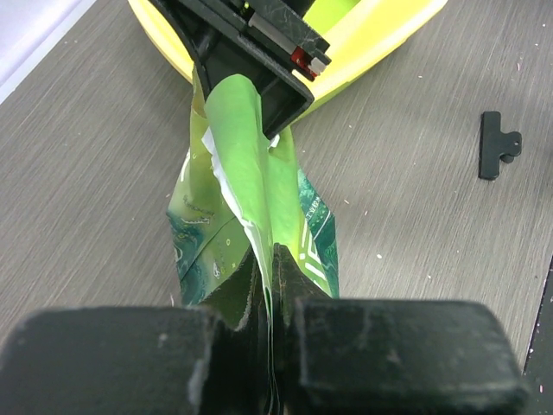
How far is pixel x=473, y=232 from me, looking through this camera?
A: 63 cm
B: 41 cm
B
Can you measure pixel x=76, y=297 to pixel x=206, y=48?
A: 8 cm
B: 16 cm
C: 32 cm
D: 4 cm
C
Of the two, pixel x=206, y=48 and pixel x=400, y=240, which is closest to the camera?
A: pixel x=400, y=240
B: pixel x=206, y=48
B
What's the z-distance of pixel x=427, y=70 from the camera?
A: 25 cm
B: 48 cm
B
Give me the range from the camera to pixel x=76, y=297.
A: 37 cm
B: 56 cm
A
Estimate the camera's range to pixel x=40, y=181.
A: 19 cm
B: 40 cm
B
